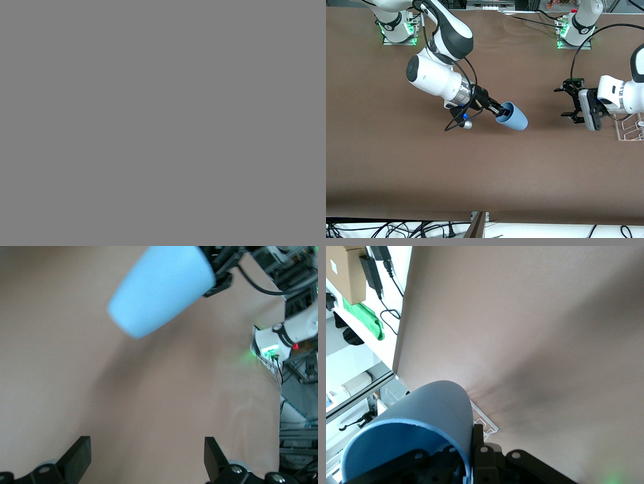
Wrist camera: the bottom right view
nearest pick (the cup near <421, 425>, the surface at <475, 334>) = cup near <421, 425>
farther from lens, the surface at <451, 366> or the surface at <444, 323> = surface at <451, 366>
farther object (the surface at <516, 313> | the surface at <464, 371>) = surface at <464, 371>
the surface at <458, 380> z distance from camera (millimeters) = 785
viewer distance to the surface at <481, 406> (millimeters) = 796
